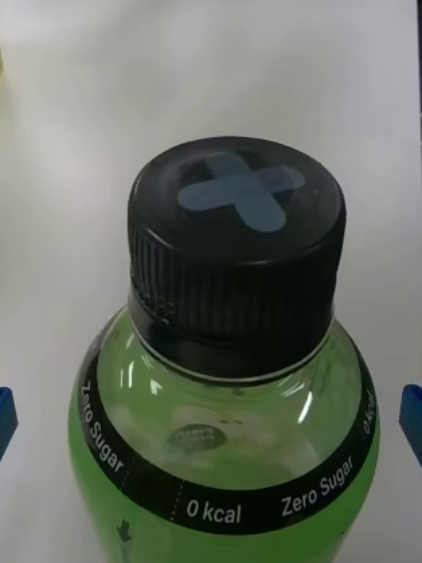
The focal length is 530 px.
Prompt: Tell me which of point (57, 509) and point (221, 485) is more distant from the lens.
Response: point (57, 509)

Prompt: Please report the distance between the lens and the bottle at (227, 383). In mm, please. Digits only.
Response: 78

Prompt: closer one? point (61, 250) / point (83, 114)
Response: point (61, 250)

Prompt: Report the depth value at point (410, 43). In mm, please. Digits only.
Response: 633

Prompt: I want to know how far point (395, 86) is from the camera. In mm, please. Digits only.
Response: 551

